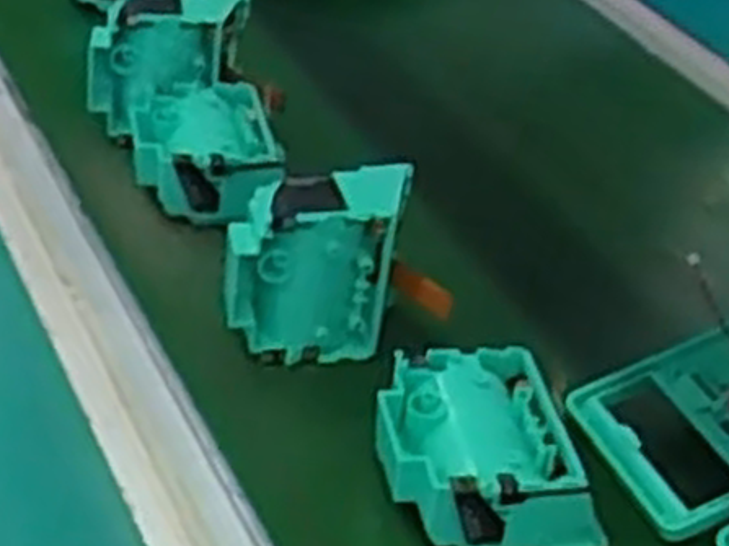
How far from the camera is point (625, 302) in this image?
2.080 ft

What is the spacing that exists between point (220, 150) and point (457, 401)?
18.8 cm

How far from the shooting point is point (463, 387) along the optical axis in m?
0.495

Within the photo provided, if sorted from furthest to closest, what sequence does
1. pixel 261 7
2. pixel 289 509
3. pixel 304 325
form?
1. pixel 261 7
2. pixel 304 325
3. pixel 289 509

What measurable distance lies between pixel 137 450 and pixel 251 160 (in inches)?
6.71

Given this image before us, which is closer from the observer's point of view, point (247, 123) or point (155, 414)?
point (155, 414)

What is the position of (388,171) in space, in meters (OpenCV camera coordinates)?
(0.010, -0.042, 0.542)

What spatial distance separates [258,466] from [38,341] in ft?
0.346

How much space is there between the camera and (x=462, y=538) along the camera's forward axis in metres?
0.459

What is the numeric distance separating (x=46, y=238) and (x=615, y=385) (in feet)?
0.851

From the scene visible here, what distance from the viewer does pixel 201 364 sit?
0.554 m

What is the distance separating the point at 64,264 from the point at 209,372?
0.084 m

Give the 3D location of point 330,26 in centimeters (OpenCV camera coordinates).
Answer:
(-2.2, -16.1, 85.6)

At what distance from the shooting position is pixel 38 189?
0.624m

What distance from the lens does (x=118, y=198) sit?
0.631 meters

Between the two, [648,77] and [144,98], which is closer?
[144,98]

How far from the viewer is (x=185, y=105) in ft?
2.123

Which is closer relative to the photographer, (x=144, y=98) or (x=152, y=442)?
(x=152, y=442)

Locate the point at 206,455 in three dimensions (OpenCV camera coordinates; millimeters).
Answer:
(-60, 69, 492)

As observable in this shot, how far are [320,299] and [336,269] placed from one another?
1.4 cm

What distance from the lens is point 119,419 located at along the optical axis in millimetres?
500

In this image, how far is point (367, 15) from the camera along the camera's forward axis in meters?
0.881

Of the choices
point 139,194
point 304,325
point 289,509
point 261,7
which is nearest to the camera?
point 289,509
